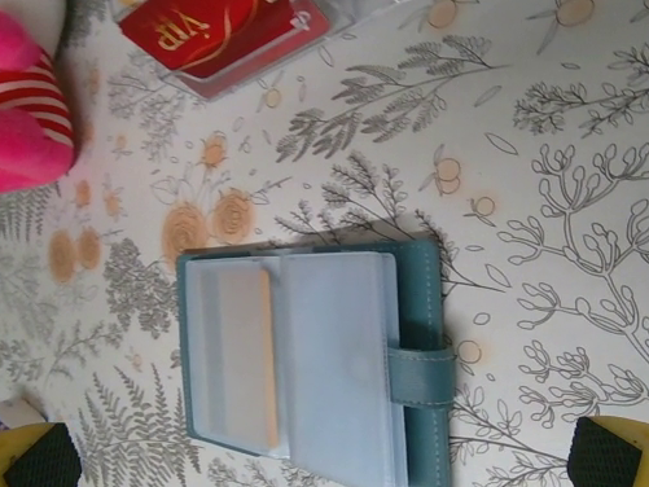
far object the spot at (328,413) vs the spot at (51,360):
The spot at (51,360)
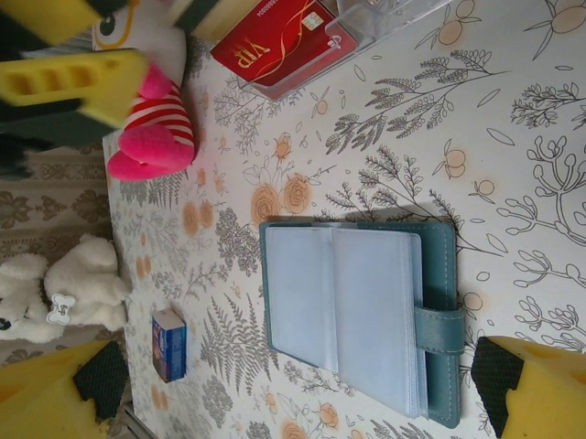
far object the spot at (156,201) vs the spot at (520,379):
The spot at (156,201)
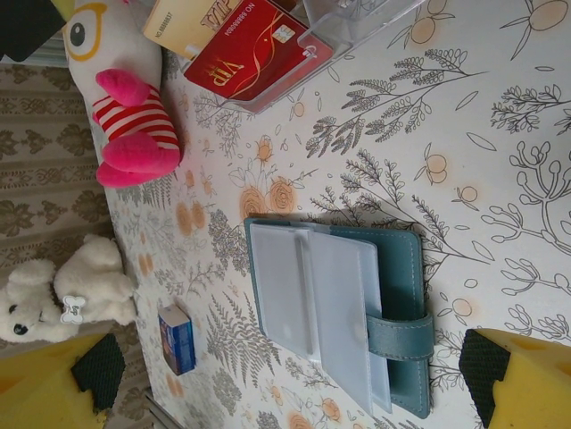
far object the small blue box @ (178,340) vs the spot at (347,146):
The small blue box @ (178,340)
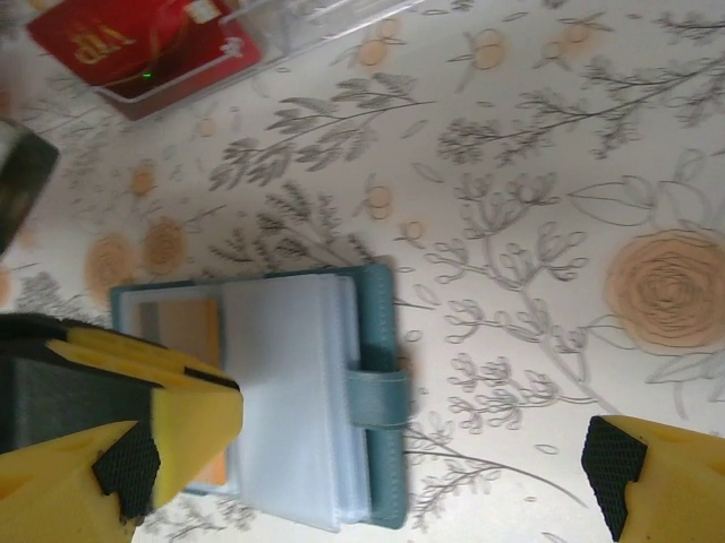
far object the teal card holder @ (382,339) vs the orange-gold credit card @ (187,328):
The orange-gold credit card
